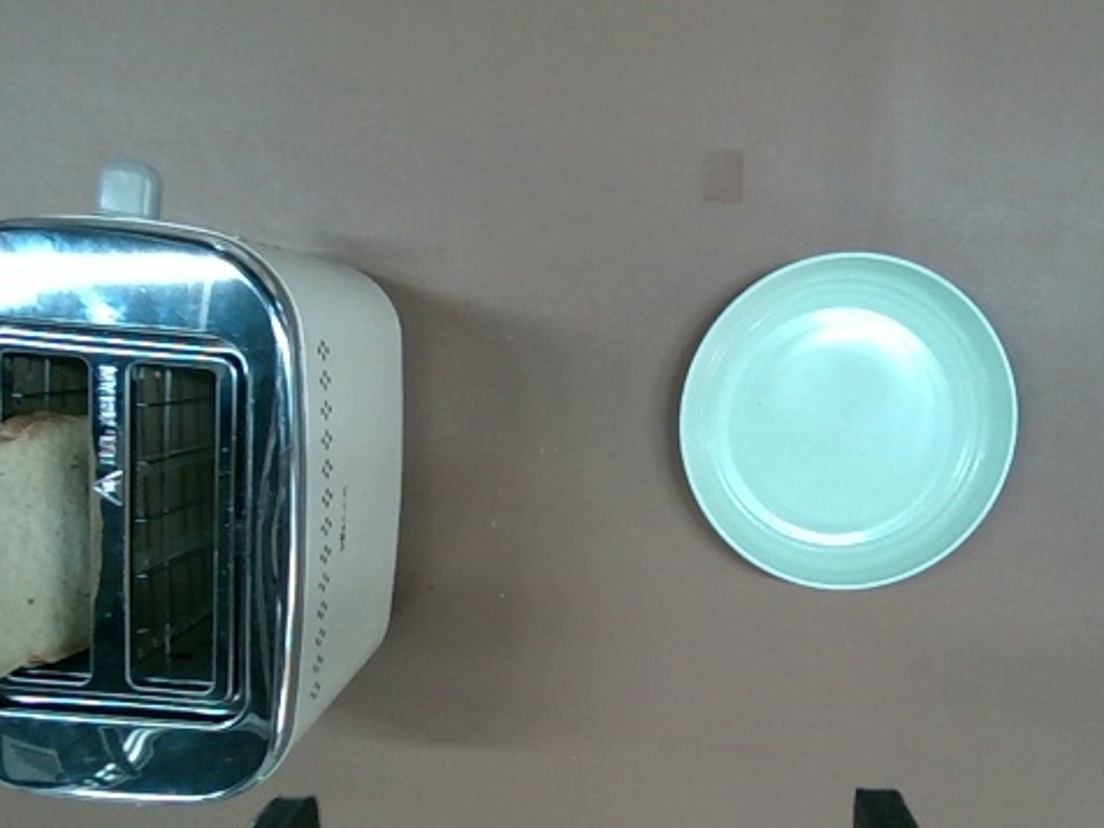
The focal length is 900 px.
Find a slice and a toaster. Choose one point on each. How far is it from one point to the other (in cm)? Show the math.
Slice: at (1, 523), depth ≈ 34.8 cm
Toaster: at (228, 365), depth ≈ 36.0 cm
Difference in the image plane ≈ 10.5 cm
Depth difference = 36.0 − 34.8 = 1.2 cm
Distance = √(difference in the image plane² + depth difference²) = √(10.5² + 1.2²) = 10.6 cm
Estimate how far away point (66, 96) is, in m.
0.514
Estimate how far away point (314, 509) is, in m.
0.388
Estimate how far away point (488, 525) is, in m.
0.556
